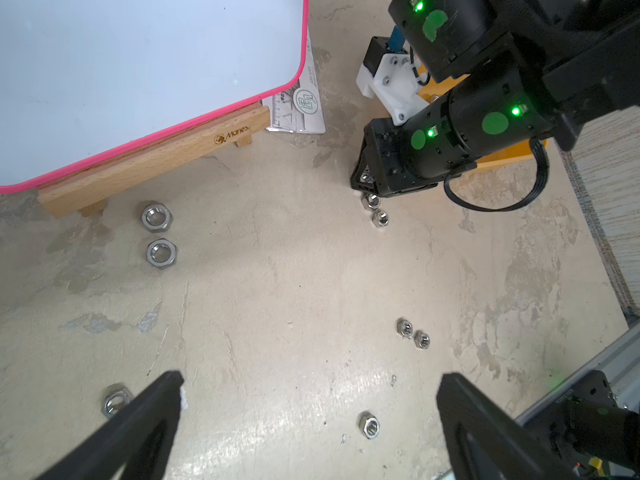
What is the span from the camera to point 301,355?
278 mm

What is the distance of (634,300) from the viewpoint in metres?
0.530

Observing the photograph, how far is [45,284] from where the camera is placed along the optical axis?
217 millimetres

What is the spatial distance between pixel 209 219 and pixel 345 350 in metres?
0.193

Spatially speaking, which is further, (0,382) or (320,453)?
(320,453)

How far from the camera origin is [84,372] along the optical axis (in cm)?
21.5

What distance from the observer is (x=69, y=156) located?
18.7cm

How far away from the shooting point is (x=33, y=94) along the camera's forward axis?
155mm

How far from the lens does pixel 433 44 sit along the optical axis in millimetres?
162

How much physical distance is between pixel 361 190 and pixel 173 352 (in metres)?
0.249

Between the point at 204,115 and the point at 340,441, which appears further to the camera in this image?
the point at 340,441

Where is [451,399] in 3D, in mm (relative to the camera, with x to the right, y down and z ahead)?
(44, 50, 92)

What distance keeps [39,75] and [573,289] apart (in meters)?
0.689

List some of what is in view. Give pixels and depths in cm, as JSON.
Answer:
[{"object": "plastic-wrapped card", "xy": [299, 108], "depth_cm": 32.3}, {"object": "wooden stand", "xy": [151, 162], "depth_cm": 20.9}]

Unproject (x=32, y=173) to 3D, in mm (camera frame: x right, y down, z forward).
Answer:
(-196, -42, 179)

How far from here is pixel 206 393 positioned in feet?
0.795

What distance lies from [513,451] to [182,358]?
249 mm

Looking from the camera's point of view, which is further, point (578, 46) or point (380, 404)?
point (380, 404)
